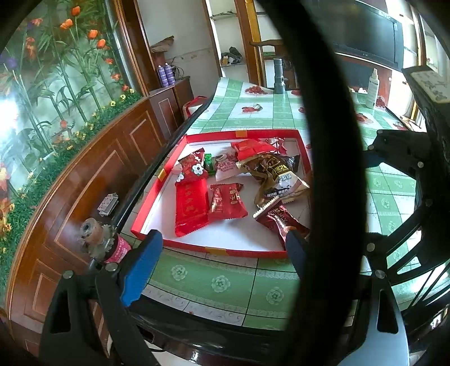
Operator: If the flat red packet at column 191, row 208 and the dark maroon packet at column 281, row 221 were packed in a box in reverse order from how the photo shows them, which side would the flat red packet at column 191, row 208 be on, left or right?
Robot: Right.
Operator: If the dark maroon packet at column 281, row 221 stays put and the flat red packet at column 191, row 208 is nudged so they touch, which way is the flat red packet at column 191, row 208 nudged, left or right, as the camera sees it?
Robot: Right.
